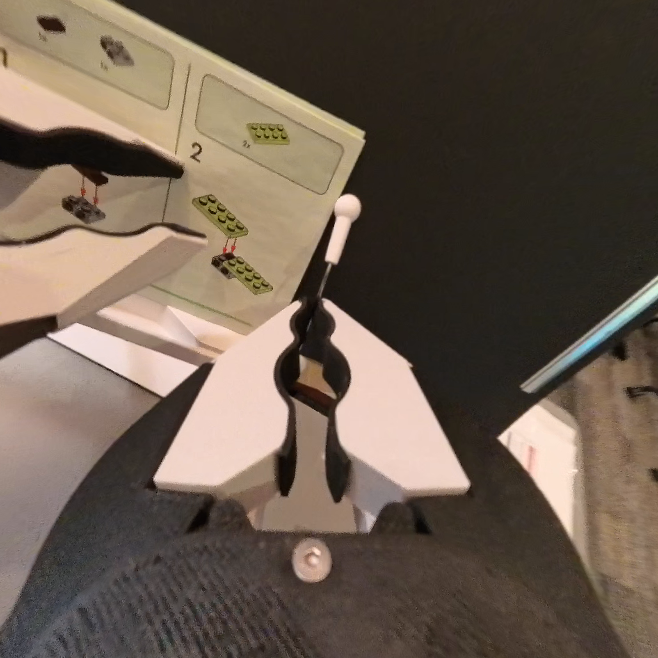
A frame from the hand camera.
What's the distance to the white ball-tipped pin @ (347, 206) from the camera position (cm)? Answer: 12.4 centimeters.
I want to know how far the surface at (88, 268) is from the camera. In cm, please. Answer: 8.5 centimeters.
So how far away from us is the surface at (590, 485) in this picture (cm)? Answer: 132.4 centimeters.
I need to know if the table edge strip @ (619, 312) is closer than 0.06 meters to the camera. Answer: No.
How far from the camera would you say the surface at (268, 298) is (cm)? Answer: 15.0 centimeters.
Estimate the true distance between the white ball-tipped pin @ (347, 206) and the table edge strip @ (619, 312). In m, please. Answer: 0.119 meters.
